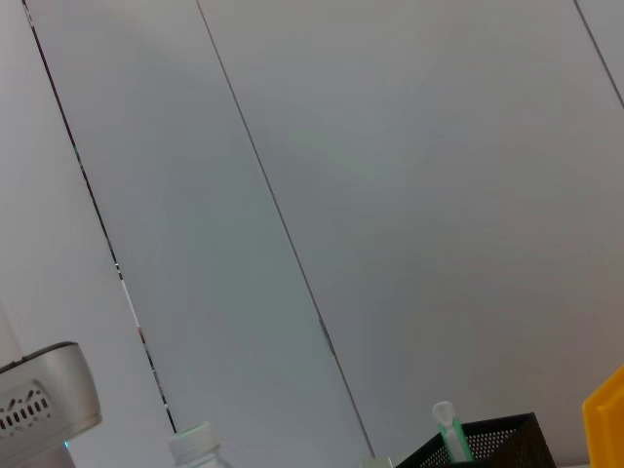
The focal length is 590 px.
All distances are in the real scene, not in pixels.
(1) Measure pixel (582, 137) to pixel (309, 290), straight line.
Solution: 364 millimeters
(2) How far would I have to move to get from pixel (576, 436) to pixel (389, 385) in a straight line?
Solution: 205 millimeters
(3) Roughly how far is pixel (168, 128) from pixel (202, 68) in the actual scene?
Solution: 115 millimeters
